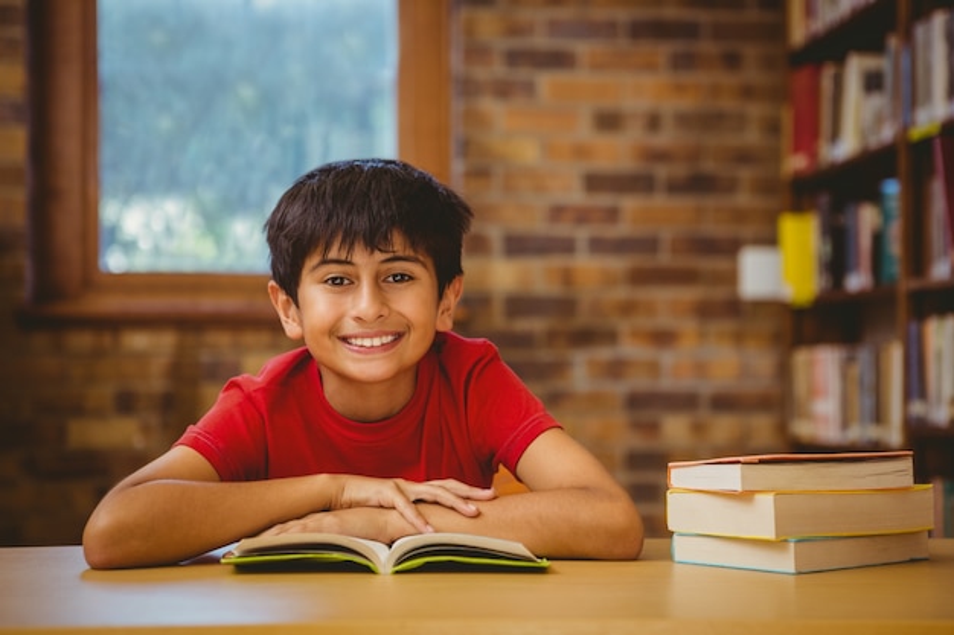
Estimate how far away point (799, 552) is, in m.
1.245
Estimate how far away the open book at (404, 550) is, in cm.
120.9
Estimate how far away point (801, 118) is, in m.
3.688
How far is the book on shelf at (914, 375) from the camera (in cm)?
305.1
